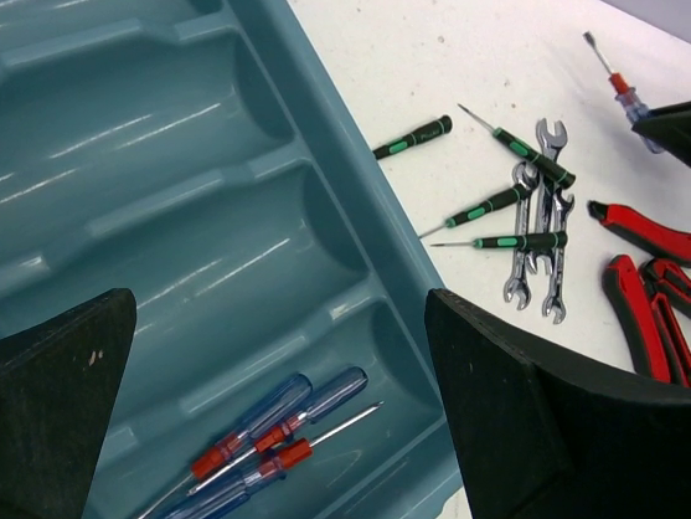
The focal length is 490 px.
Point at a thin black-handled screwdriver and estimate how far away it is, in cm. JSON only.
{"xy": [555, 173], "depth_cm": 50.3}
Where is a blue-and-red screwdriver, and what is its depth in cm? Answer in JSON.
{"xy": [347, 384], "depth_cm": 37.7}
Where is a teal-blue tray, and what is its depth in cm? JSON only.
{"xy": [124, 117], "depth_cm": 37.1}
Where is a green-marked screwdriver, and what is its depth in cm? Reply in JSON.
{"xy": [543, 241], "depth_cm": 47.5}
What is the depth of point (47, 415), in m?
0.099
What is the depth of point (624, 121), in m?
0.582
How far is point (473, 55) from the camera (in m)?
0.527
